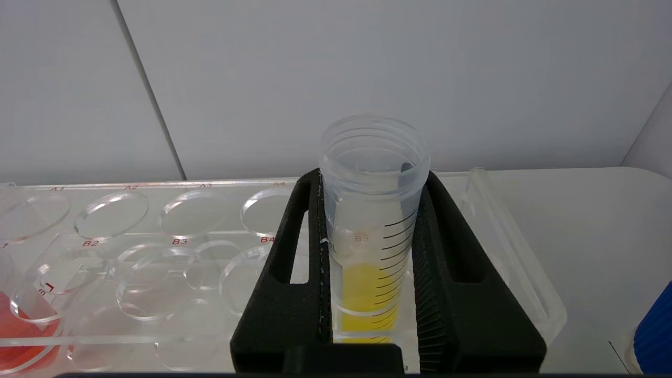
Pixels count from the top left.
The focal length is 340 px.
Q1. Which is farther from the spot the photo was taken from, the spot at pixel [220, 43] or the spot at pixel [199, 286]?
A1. the spot at pixel [220, 43]

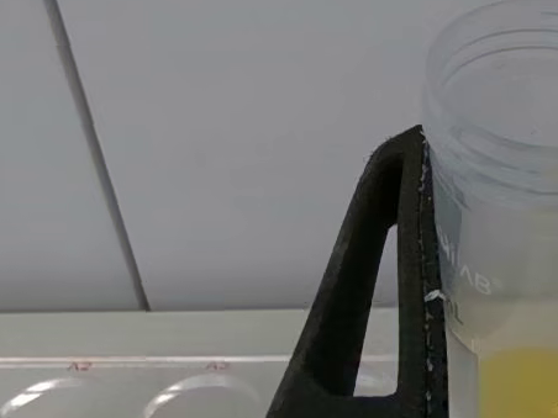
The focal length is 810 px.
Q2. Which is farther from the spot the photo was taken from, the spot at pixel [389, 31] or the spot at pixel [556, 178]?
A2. the spot at pixel [389, 31]

